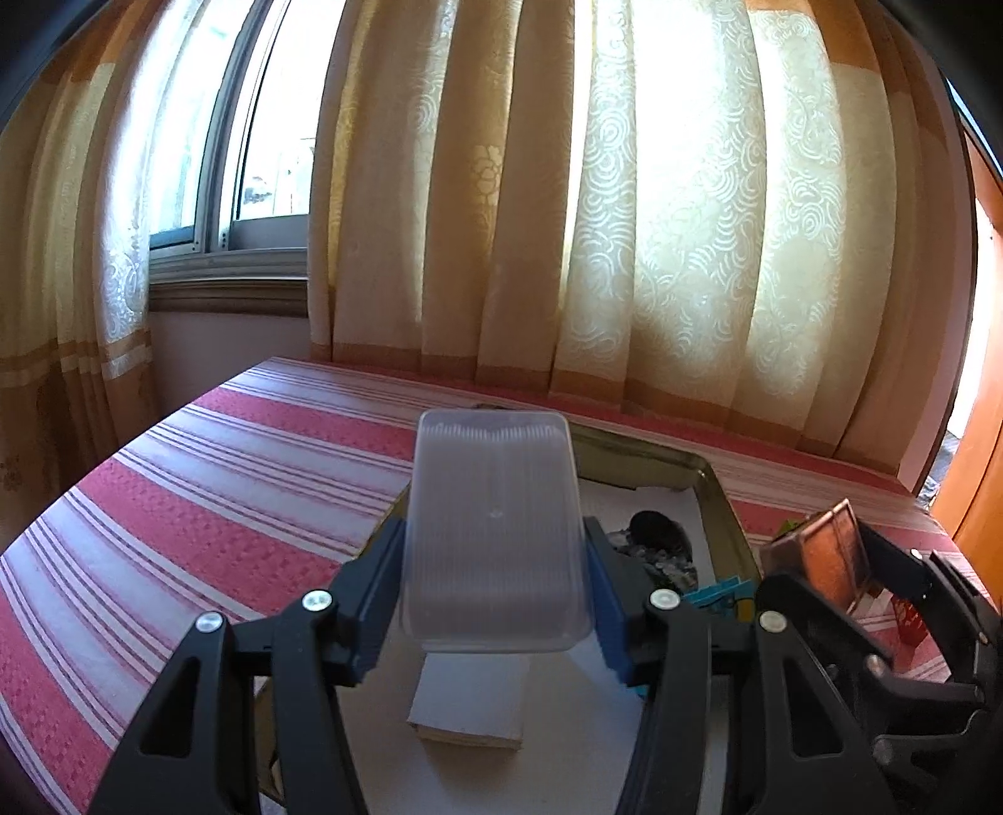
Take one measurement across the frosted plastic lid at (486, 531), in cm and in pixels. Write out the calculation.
Actual span ≈ 5.0 cm
Endpoints: (406, 531), (583, 531)
Apparent span = 583 − 406 = 177 px
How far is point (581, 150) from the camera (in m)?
0.326
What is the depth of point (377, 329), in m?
0.457
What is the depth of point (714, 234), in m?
0.344
